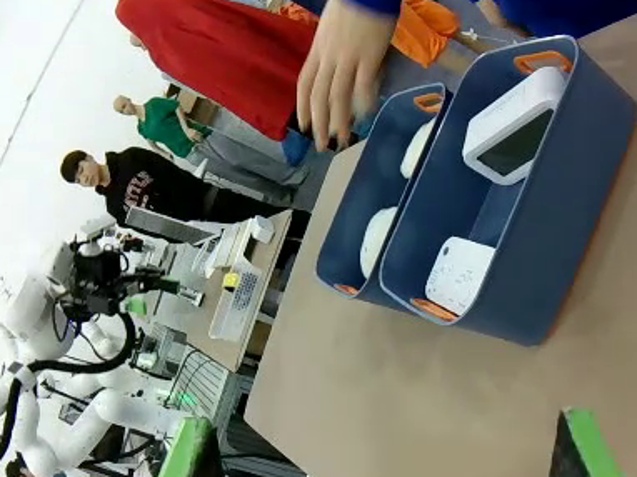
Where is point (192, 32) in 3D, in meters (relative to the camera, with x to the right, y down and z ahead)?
(-0.565, -0.913, 2.544)

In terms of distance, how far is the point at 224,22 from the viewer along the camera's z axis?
8.413ft

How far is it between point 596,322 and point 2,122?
498.4 cm

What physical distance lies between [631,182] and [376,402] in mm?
414

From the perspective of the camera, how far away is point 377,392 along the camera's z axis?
0.736m

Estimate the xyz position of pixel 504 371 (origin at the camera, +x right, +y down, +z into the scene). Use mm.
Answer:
(173, 123, 536)

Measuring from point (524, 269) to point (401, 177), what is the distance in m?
0.419

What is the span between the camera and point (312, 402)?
0.906 meters

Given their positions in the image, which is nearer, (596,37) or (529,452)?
(529,452)

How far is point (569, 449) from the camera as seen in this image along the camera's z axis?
118 millimetres

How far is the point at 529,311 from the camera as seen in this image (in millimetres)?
497

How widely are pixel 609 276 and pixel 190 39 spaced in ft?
7.944

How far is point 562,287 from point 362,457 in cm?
34.4

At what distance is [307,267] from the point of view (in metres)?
1.168

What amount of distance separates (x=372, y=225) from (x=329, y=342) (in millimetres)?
223

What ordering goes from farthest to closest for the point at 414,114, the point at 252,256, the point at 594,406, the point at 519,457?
the point at 252,256 > the point at 414,114 > the point at 519,457 > the point at 594,406

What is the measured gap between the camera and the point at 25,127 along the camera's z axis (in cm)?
450.9

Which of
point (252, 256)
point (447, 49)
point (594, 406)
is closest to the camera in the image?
point (594, 406)

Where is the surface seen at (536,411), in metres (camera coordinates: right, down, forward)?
(0.184, 0.146, 0.476)

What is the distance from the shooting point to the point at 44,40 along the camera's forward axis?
4.498 metres

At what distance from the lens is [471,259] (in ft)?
1.803

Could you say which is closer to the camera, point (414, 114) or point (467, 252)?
point (467, 252)

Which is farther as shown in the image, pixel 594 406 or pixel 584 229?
pixel 584 229
